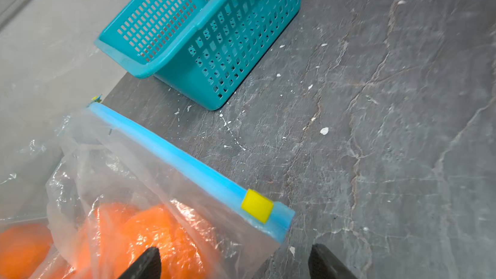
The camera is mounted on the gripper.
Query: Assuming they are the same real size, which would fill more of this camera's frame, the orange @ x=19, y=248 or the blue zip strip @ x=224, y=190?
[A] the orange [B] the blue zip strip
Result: B
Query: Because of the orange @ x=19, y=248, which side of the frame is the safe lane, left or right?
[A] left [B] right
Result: B
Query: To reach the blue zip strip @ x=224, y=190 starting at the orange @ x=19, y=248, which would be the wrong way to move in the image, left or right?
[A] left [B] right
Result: A
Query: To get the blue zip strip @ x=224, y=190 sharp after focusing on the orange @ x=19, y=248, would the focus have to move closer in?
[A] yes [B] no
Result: A
